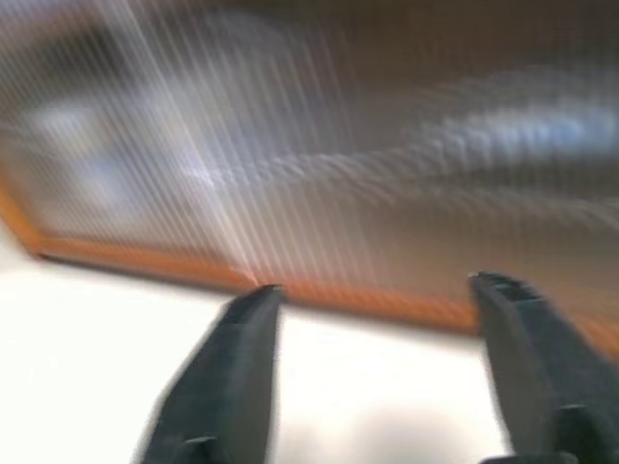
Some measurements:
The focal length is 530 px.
How far back from the lens is the spot at pixel (383,194), in mm? approx. 199mm
Looking at this photo, what's the depth of the spot at pixel (76,15), in mm? approx. 219mm
The spot at pixel (542,402) is how far from the spot at pixel (122,38), in mm? approx. 207mm
Length of the straight line joining the spot at pixel (317,275) and the spot at pixel (383,194), in mm? approx. 60mm
